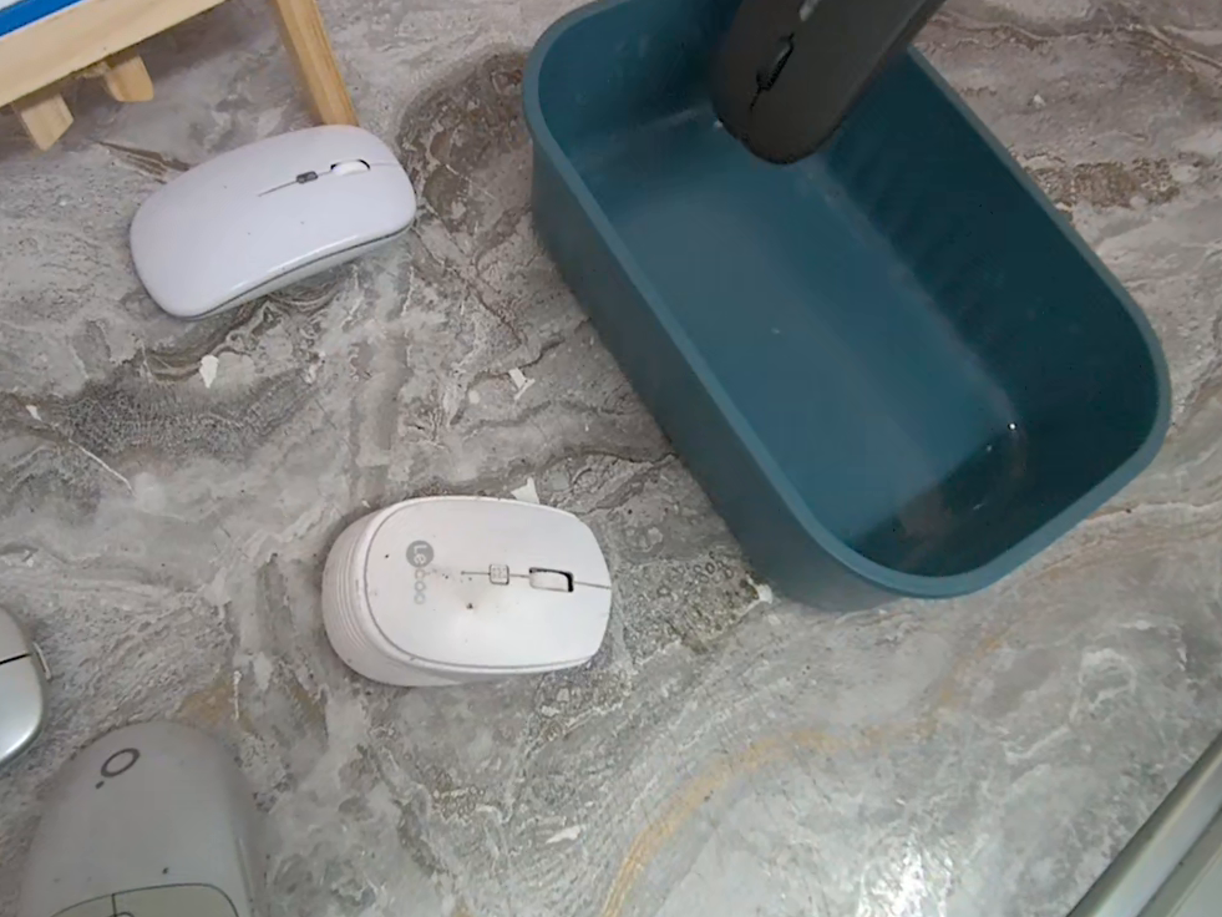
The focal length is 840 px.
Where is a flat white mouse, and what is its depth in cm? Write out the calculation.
Position in the image: (273, 221)
Endpoints: (134, 266), (399, 160)
Size in pixels = √((399 − 134)² + (266 − 160)²) = 285 px
Real size ≈ 10.7 cm
Depth = focal length × real size ÷ size in pixels = 840 × 10.7 ÷ 285 = 31.5 cm
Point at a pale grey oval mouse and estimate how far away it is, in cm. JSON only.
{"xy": [136, 871], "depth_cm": 22.4}
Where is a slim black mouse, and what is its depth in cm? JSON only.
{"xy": [833, 18], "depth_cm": 26.1}
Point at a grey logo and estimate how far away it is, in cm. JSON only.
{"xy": [422, 555], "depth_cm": 27.0}
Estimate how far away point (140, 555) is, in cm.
28.9
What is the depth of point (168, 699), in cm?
27.4
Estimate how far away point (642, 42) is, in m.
0.330
